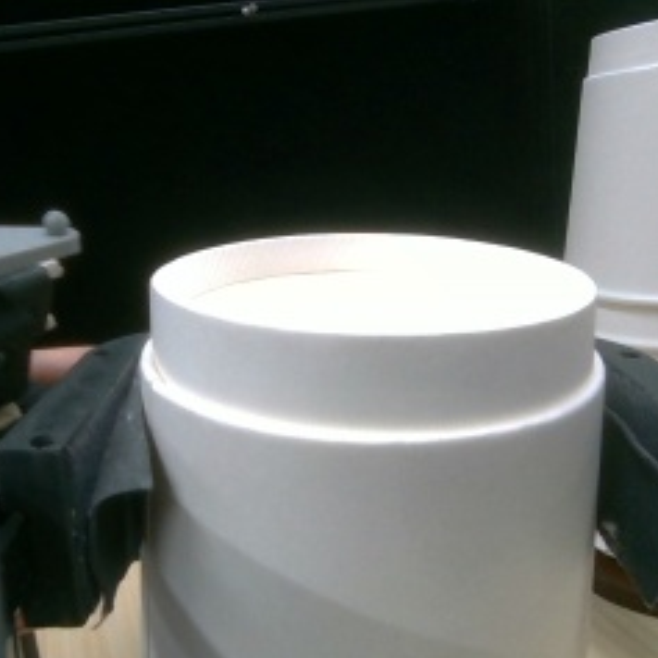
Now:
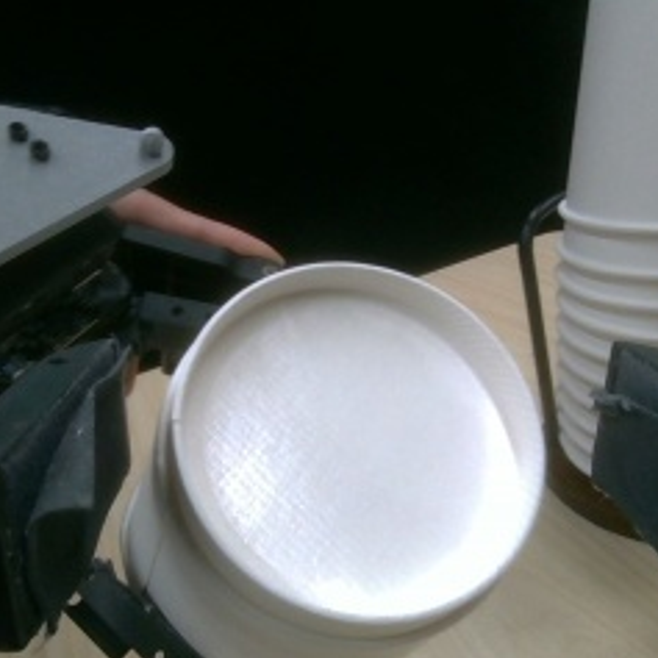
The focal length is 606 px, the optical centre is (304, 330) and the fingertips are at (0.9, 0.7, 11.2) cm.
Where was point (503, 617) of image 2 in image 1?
out of view
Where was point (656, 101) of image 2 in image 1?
[653, 178]
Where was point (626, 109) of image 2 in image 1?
[623, 185]
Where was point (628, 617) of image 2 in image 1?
out of view
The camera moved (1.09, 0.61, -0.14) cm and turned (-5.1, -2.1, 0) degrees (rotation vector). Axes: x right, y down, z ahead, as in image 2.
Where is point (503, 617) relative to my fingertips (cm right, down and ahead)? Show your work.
Same point in image 1: out of view, so can't triangulate
Estimated depth ≈ 23.1 cm
Right of the camera = (x − centre x) × depth / focal length = (503 − 304) × 23.1 / 606 = 7.6 cm
Down from the camera = (y − centre y) × depth / focal length = (617 − 330) × 23.1 / 606 = 10.9 cm
From the fingertips = (right, down, depth) − fingertips = (7.6, 10.9, 23.1) − (0.9, 0.7, 11.2) = (6.7, 10.2, 11.9) cm
Would closing now pinch that exact spot? no
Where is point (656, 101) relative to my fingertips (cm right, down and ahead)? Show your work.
Same point in image 1: (653, 178)
Lens distortion: small
Corrected for the turn = (653, 178) rotated by (5.1, 2.1, 0) degrees = (693, 115)
Shift in x = 693 − 656 = 37 px
Pixels from centre = 693 − 304 = 389 px
Depth = (focal length × move right − pixels from centre × move ahead) / shift = (606 × 1.09 − 389 × (-0.14)) / 37 = (660.54 − (-54.46)) / 37 = 715 / 37 = 19.3 cm
Right of the camera = (x − centre x) × depth / focal length = (656 − 304) × 19.3 / 606 = 11.2 cm
Down from the camera = (y − centre y) × depth / focal length = (101 − 330) × 19.3 / 606 = -7.3 cm
From the fingertips = (right, down, depth) − fingertips = (11.2, -7.3, 19.3) − (0.9, 0.7, 11.2) = (10.3, -8.0, 8.1) cm
Would closing now pinch that exact spot? no
